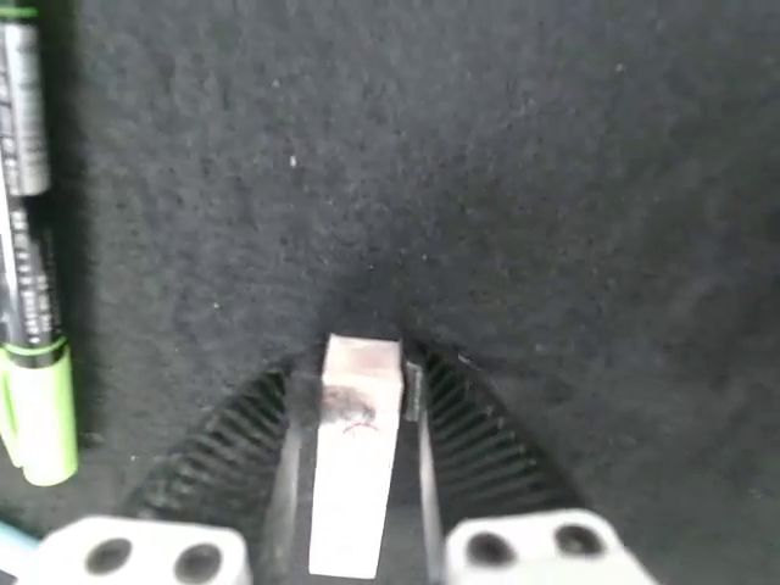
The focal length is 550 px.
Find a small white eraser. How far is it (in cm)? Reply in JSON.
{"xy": [355, 452], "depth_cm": 12.0}
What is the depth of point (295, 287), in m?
0.111
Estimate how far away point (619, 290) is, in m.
0.105
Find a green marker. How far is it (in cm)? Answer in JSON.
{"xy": [31, 244], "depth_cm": 10.4}
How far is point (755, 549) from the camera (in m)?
0.139
